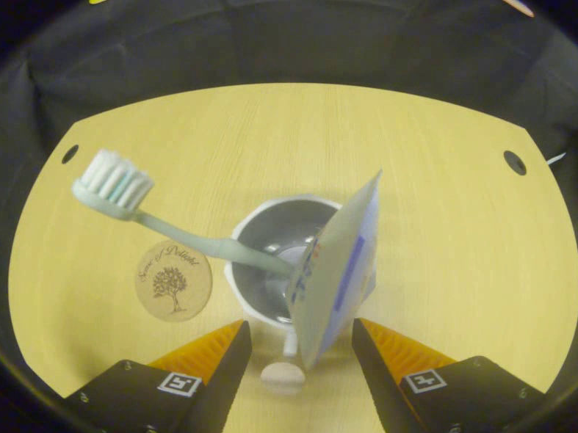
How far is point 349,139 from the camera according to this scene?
27.8 centimetres

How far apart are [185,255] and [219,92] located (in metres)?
0.325

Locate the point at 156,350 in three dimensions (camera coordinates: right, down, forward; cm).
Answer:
(-13.8, 15.2, 17.4)

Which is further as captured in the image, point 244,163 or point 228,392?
point 244,163

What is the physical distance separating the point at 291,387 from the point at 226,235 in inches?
6.79

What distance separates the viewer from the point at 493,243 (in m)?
0.198

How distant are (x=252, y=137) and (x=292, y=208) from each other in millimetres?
195

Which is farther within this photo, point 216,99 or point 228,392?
point 216,99

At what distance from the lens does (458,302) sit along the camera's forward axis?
0.579 feet

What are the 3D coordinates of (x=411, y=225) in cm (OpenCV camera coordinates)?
(12.6, 1.0, 21.9)

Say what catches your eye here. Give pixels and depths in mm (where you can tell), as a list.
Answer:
- wooden desktop (456, 246): 203 mm
- white cup (276, 230): 154 mm
- pale green toothbrush (177, 230)
- toothpaste tube (338, 268)
- round wooden coaster (173, 280): 204 mm

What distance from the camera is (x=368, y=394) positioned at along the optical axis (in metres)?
0.146

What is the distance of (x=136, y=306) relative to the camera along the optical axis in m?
0.195

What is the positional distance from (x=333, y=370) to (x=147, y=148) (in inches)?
15.50

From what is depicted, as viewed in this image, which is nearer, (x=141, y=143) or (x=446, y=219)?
(x=446, y=219)

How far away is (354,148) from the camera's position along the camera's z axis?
0.888ft

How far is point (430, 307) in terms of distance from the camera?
179 millimetres

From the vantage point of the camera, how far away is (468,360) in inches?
2.30
